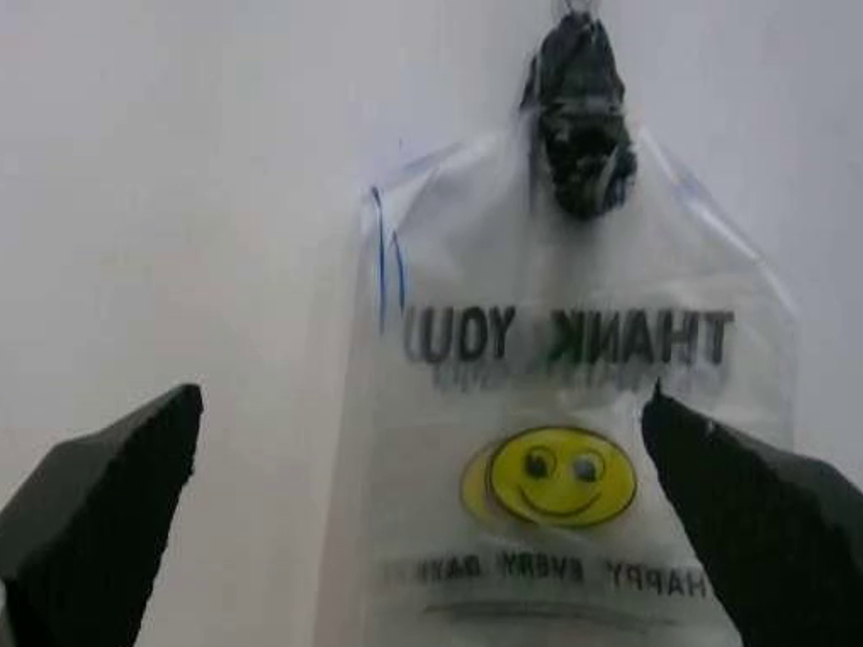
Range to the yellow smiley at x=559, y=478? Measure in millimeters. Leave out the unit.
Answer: 427
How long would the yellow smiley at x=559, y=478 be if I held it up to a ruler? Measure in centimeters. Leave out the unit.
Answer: 13.3
